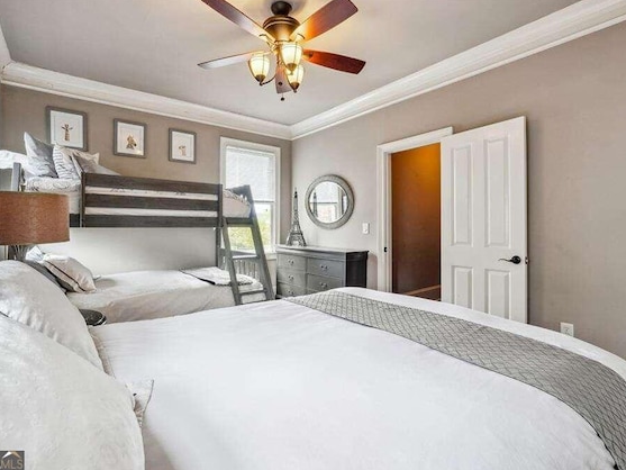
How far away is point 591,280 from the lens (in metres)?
2.36

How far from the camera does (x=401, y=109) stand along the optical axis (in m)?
3.57

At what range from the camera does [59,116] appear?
133 inches

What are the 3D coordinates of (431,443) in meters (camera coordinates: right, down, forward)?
(0.25, 0.45, 0.74)

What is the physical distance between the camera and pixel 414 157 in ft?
14.6

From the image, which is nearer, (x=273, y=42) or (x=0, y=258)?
(x=273, y=42)

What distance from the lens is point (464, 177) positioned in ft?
9.78

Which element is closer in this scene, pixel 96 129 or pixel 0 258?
pixel 0 258

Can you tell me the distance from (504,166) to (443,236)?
0.78m

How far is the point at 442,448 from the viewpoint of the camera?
28.8 inches

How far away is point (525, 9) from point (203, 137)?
11.3 feet

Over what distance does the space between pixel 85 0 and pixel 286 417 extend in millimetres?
2754

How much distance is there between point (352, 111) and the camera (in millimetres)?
4040

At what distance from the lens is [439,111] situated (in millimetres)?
3228

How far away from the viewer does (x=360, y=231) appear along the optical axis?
13.3 ft

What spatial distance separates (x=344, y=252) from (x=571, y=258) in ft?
6.48

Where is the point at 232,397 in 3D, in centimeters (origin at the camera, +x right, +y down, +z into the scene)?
(-21, 43, 92)

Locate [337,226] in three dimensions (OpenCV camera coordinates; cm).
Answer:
(31, -11, 432)

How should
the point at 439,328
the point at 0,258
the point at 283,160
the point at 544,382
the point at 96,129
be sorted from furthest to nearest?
1. the point at 283,160
2. the point at 96,129
3. the point at 0,258
4. the point at 439,328
5. the point at 544,382

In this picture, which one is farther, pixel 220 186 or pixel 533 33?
pixel 220 186

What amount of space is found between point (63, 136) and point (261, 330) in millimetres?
3232

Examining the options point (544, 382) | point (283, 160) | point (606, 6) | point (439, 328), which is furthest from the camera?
point (283, 160)

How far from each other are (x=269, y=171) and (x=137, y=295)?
2.69 metres
